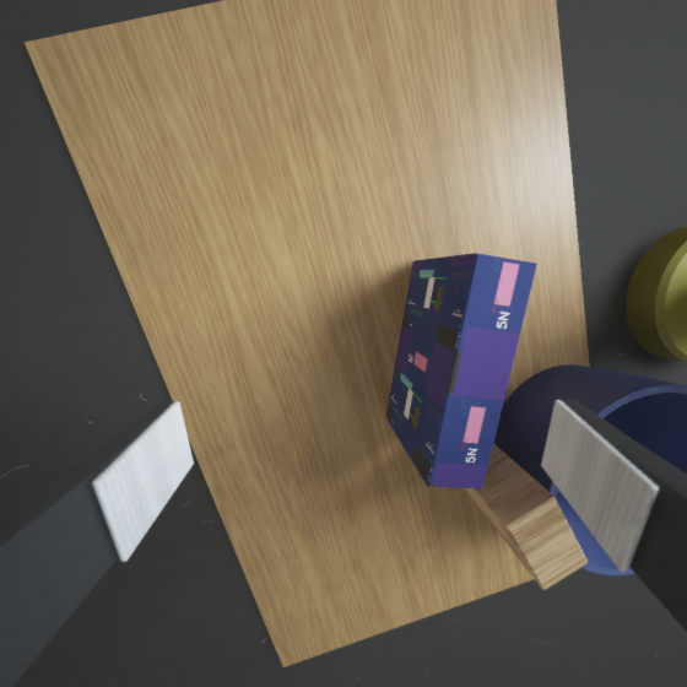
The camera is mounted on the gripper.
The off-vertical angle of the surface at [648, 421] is 7 degrees.
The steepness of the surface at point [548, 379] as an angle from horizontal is 82 degrees.
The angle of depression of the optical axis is 76 degrees.
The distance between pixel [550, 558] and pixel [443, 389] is 8 cm.
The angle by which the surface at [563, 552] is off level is 0 degrees.
